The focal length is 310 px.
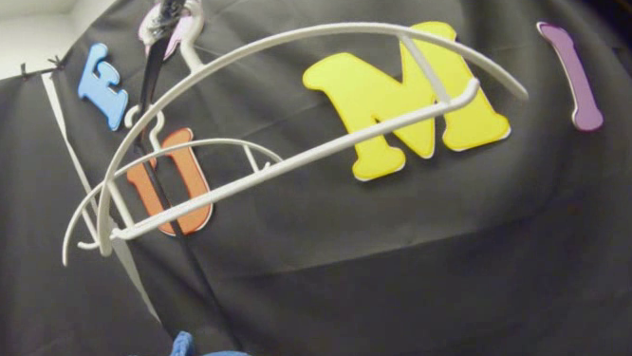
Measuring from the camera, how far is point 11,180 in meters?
0.636

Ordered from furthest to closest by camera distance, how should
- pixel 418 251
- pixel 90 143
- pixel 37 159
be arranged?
pixel 90 143
pixel 37 159
pixel 418 251

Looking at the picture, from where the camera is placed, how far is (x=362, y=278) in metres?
0.651

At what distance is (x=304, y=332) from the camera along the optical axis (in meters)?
0.707

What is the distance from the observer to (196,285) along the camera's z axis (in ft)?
2.643

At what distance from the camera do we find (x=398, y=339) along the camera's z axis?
25.61 inches

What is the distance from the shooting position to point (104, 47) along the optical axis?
0.766 metres

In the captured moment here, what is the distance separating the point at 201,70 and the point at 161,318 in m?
1.028

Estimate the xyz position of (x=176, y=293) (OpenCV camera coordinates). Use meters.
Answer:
(-0.447, 0.419, 0.833)

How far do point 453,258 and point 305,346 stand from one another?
481 mm

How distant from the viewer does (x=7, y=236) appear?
0.607 m

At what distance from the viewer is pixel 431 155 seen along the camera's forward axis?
582mm

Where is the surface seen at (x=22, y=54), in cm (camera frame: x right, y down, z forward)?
(-131.6, -86.7, 85.6)

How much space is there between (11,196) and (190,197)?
66.6cm

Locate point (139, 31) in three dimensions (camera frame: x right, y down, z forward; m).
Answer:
(-0.480, -0.562, 0.732)

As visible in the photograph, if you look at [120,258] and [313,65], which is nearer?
[313,65]

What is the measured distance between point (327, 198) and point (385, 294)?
0.282m

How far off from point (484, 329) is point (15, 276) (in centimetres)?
147.3

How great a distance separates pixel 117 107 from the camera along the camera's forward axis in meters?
0.803

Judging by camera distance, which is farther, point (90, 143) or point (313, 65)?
point (90, 143)

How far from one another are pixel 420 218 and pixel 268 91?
450 millimetres

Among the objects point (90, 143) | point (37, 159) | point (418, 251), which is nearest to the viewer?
point (418, 251)

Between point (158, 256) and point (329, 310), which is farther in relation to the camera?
point (158, 256)
